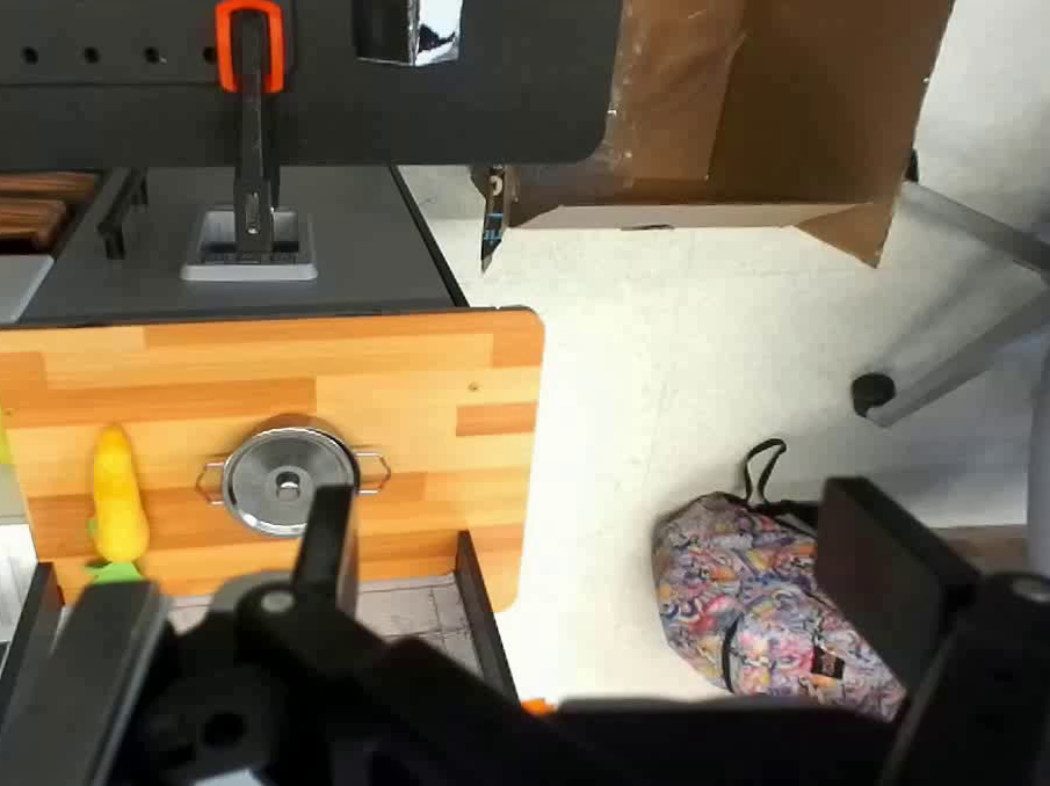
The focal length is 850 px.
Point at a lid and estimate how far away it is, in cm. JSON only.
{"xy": [277, 488], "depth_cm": 63.2}
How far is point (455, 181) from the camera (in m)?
1.10
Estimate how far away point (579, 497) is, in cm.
140.5
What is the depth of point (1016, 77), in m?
1.17
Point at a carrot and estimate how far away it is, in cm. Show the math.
Position in the image: (117, 499)
Endpoints: (120, 427), (120, 563)
Apparent size = 563 - 427 = 136 px
Real size ≈ 10.2 cm
Distance from the camera = focal length · real size / apparent size = 850 · 10.2 / 136 = 63.8 cm
